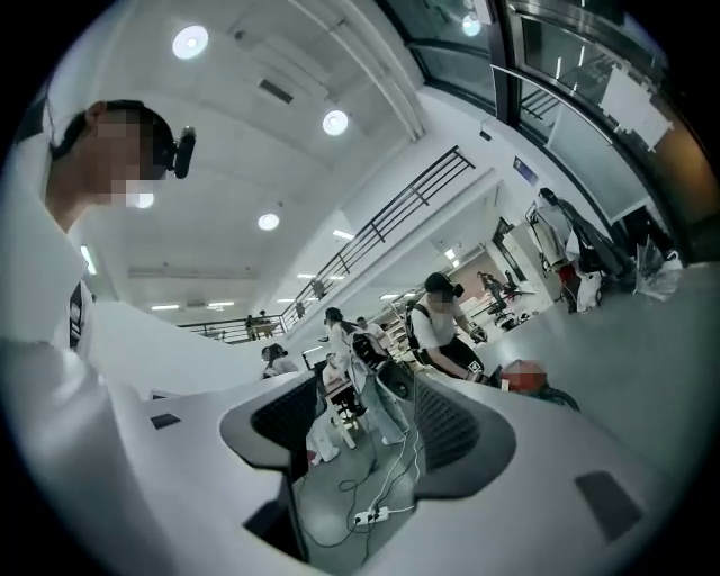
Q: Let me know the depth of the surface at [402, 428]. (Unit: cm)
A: 164.1 centimetres or so.
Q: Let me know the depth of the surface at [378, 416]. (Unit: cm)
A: 163.4 centimetres or so.
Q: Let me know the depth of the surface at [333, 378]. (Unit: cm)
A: 289.9 centimetres or so.
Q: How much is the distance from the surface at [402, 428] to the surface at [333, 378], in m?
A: That's roughly 1.614 metres.
